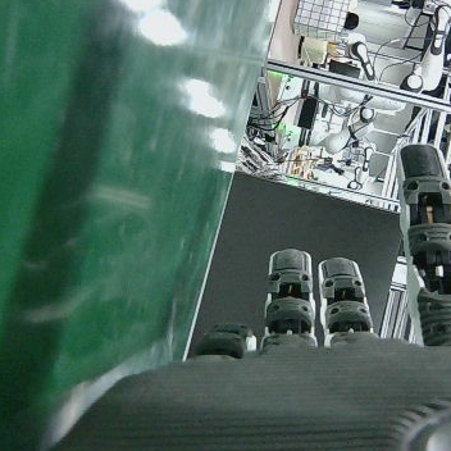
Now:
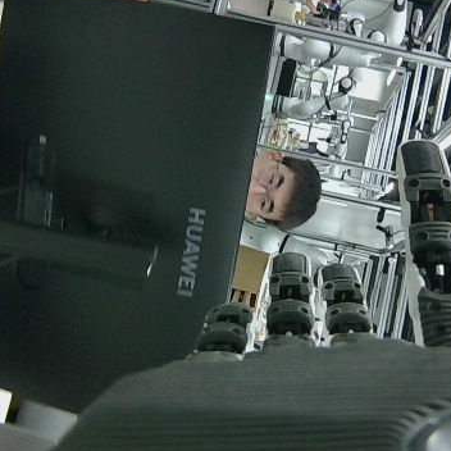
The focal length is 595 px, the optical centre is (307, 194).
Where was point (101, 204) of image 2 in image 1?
hidden
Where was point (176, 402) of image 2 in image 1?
on the gripper
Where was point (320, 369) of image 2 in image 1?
on the gripper
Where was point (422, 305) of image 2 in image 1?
on the gripper
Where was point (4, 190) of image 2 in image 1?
hidden
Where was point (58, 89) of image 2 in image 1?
hidden
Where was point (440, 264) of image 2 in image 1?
on the gripper
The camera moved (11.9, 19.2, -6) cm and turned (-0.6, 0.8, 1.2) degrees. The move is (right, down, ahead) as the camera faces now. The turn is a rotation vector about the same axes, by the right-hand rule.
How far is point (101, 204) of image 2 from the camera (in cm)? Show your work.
In image 1: hidden, so can't triangulate
Estimated depth ≈ 68.5 cm
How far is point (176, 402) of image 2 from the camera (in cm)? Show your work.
In image 1: it moves with the camera, so can't triangulate
Estimated depth ≈ 8.5 cm
